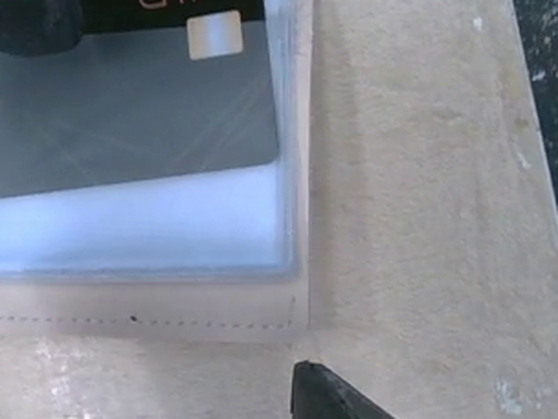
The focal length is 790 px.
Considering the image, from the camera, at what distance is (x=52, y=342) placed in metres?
0.189

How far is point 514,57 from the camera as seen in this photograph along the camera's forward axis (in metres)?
0.173

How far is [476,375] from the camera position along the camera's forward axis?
0.608ft

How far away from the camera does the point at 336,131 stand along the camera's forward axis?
178 mm

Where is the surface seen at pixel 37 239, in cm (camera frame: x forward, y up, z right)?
(16.2, -0.6, -5.1)

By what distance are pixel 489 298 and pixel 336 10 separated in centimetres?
7.2

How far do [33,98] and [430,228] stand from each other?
0.298ft

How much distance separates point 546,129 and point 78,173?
0.353 ft

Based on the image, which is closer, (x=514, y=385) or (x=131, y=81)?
(x=131, y=81)

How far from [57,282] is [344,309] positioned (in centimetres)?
6.6

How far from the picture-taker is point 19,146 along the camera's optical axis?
16.3cm

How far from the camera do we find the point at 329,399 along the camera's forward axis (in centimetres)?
12.0

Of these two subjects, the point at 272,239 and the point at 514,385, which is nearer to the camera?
the point at 272,239

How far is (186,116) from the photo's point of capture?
0.524 ft

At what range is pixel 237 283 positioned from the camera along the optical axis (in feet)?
0.519

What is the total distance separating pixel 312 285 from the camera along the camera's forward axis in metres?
0.184

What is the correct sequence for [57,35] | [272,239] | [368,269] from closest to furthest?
[57,35] < [272,239] < [368,269]

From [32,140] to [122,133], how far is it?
0.78 inches

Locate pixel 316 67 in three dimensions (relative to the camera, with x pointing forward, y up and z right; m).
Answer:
(0.176, 0.031, 0.007)

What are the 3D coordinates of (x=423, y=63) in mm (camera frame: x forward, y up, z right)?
(175, 31, 30)

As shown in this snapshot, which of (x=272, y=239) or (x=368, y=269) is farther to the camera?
(x=368, y=269)

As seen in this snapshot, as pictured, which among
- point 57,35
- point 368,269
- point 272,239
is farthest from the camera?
point 368,269

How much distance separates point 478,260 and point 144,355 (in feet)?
0.263
